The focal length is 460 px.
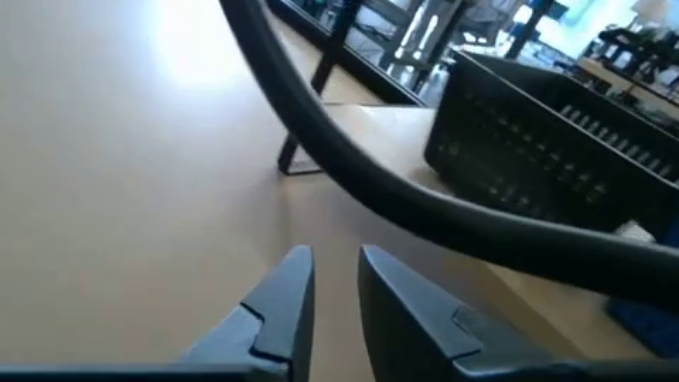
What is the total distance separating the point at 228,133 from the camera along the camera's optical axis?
294 mm

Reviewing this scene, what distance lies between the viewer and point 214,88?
1.108ft

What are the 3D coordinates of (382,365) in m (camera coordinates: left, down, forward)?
(-0.008, 0.034, 0.090)

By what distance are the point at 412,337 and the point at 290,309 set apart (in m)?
0.02

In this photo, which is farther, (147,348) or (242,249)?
(242,249)

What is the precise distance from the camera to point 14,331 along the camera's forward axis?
5.42 inches

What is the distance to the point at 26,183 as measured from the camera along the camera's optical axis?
0.19 meters

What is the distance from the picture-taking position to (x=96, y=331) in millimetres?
150

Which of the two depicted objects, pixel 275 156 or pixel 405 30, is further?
pixel 405 30

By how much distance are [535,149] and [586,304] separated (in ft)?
0.26

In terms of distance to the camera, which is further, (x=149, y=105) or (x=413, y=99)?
(x=413, y=99)

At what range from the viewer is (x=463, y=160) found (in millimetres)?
237

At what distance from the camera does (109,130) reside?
9.50 inches

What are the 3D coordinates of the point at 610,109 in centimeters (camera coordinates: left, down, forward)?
(-17.5, -5.3, 31.2)

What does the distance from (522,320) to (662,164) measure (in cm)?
16.5

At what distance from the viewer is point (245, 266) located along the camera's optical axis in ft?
0.68

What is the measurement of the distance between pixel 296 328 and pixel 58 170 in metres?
0.18

